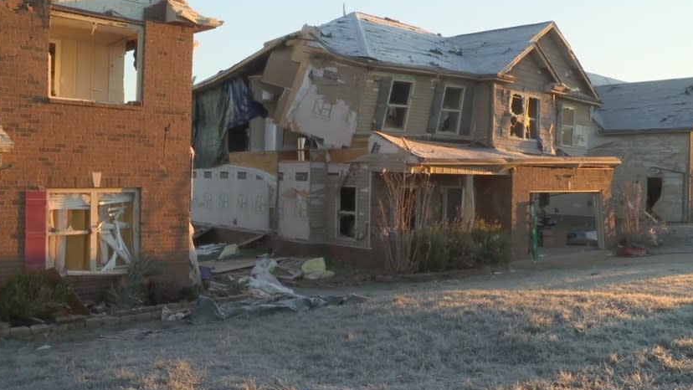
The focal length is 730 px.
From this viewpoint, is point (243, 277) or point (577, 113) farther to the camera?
point (577, 113)

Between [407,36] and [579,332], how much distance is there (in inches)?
612

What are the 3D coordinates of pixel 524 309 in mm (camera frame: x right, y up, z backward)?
(2338, -1501, -9546)

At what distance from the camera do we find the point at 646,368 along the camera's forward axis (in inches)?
280

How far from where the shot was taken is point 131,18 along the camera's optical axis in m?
12.3

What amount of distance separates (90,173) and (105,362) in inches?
196

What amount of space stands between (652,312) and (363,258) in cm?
955

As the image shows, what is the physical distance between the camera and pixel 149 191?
1266 centimetres

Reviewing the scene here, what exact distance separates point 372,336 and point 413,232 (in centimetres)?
817

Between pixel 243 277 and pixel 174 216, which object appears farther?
pixel 243 277

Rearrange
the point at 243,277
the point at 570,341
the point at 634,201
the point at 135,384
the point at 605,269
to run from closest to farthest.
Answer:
the point at 135,384 → the point at 570,341 → the point at 243,277 → the point at 605,269 → the point at 634,201

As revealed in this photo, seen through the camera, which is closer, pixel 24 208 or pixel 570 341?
pixel 570 341

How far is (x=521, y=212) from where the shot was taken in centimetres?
2017

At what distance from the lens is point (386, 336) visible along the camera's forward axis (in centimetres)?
861

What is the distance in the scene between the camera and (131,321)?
11.3 metres

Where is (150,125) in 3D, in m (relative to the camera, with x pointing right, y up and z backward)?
(-3.40, 1.20, -12.63)

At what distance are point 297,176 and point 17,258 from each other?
9.58 meters

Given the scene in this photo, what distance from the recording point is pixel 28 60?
11.3 metres

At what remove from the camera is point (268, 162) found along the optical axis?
70.0ft

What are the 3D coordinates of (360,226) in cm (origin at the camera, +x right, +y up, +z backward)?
(35, -79, -1825)

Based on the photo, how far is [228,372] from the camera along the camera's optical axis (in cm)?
721

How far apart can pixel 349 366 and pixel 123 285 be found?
231 inches

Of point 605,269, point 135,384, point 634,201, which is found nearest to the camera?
point 135,384
